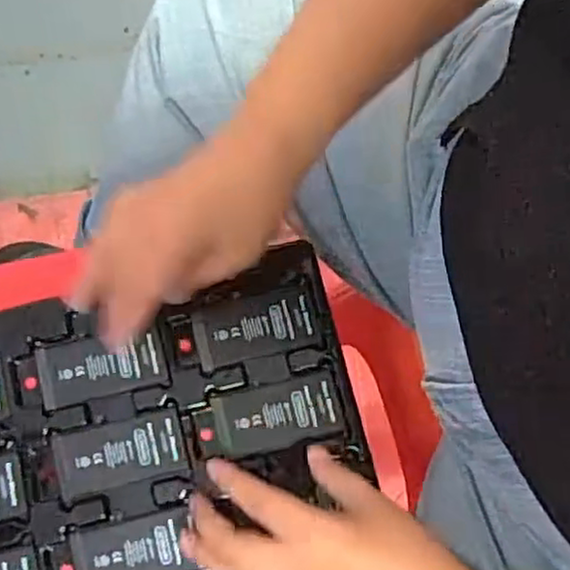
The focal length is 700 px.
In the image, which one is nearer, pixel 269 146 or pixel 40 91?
pixel 269 146

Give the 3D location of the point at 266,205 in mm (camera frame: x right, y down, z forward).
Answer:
(-10, -40, 354)

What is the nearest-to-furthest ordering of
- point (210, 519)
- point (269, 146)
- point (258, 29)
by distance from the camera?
1. point (269, 146)
2. point (210, 519)
3. point (258, 29)

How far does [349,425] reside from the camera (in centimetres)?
46.7

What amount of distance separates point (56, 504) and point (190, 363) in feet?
0.412

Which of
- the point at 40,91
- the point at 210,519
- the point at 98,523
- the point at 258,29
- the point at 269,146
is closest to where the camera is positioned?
the point at 269,146

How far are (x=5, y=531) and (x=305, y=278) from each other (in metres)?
0.259

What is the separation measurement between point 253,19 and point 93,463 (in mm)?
326

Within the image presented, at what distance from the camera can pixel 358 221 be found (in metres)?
0.480

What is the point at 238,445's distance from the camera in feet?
1.505

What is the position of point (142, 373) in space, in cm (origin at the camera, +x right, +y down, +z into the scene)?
(-9.6, 6.0, 46.6)

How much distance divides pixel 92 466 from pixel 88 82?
30.09 inches

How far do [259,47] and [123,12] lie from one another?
70.1 cm

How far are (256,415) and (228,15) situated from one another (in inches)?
11.14

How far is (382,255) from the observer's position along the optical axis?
18.66 inches

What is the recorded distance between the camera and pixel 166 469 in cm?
45.4

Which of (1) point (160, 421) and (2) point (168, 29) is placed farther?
(2) point (168, 29)

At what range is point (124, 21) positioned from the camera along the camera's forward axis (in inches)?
43.52

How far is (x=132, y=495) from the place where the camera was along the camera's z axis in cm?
44.9

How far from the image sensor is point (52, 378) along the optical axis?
1.512ft

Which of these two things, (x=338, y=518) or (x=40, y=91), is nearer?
(x=338, y=518)

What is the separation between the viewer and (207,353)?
1.548ft

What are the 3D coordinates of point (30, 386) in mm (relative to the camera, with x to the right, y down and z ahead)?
(-171, 68, 459)
